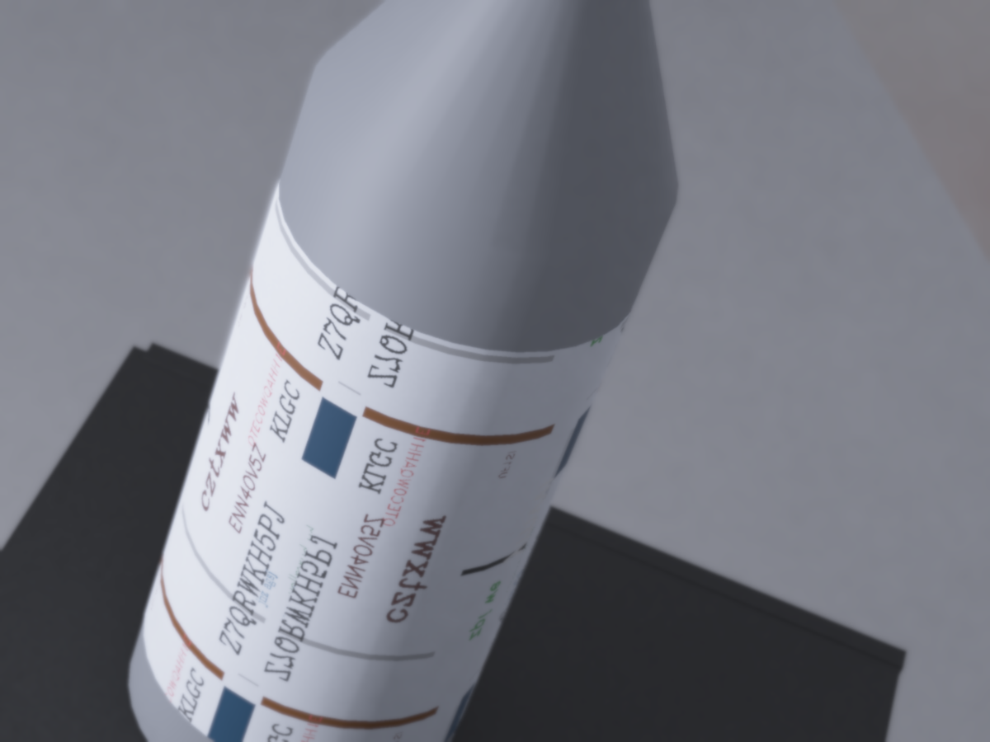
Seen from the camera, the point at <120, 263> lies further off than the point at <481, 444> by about 71 centimetres.
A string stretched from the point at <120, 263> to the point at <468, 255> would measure 76 centimetres.
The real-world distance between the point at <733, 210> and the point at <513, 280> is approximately 92 centimetres.
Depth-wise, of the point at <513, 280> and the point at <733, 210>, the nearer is the point at <513, 280>.
